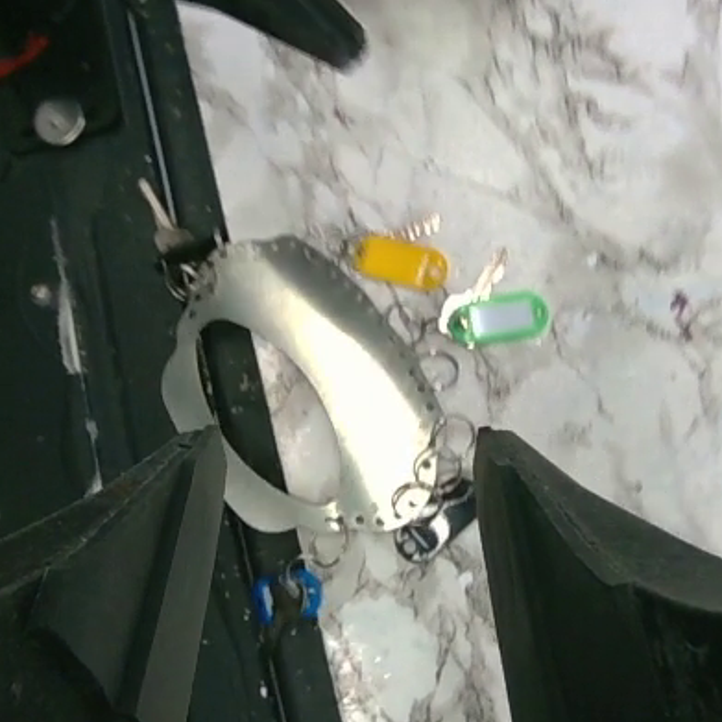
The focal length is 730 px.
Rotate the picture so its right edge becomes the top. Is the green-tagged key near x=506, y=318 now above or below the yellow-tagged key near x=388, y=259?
above
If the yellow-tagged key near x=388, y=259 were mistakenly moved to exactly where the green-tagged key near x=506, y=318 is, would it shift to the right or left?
right
